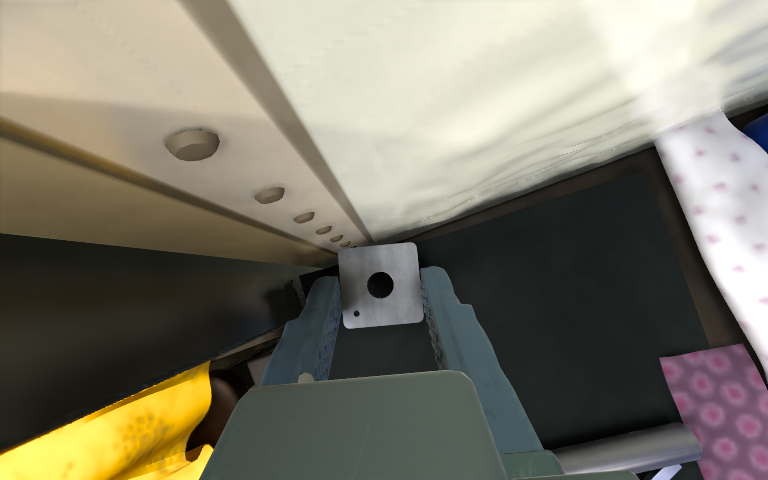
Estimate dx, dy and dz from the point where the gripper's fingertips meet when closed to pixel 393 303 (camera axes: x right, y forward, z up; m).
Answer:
(0.006, -0.001, -0.007)

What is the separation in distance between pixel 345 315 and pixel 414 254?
4.2 cm

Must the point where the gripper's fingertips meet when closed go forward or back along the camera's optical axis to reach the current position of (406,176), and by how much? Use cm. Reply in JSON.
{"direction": "back", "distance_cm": 8.4}

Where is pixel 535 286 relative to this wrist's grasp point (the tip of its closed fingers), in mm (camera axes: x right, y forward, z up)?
(81, 23, -2)

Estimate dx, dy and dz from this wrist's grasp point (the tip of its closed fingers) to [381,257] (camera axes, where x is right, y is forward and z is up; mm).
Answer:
(0, 1, 14)

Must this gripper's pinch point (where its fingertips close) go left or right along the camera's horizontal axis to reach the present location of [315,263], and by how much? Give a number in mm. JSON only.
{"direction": "left", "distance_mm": 35}

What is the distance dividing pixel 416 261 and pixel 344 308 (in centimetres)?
4.0

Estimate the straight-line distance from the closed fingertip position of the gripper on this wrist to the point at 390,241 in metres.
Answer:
0.064

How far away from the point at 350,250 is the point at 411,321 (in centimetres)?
4.3

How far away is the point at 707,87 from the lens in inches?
4.16

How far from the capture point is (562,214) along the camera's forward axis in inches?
7.61

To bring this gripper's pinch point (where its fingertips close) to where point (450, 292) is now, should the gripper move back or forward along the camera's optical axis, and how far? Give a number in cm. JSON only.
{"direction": "back", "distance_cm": 2.8}

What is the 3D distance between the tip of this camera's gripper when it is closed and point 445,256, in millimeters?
45

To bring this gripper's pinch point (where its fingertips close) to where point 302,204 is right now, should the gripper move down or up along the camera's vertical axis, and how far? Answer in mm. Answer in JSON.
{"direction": "up", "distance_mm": 30}

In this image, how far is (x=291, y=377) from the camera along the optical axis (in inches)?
3.88

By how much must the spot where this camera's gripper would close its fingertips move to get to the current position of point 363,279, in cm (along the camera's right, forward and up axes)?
(-0.8, 0.1, 0.4)

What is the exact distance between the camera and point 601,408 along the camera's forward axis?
18.3 cm

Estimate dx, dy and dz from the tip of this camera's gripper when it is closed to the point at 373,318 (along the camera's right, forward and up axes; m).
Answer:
(-0.003, -0.001, -0.014)

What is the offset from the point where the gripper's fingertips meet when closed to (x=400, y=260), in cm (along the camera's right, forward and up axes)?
(0.9, 0.1, 1.3)

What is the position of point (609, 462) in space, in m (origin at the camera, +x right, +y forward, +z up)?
(0.103, 0.166, -0.102)
